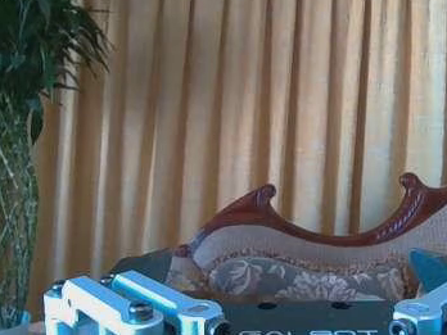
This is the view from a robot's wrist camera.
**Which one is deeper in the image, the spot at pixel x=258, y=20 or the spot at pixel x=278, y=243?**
the spot at pixel x=258, y=20

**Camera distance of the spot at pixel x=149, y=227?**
~2.65 m

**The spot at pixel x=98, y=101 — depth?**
~2.63 m

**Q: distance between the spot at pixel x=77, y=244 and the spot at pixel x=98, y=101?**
~0.74 m

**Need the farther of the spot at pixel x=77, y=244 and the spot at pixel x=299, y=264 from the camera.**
the spot at pixel x=77, y=244

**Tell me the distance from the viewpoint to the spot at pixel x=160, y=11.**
~2.58 m

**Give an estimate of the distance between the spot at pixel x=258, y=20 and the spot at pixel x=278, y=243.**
~1.19 m

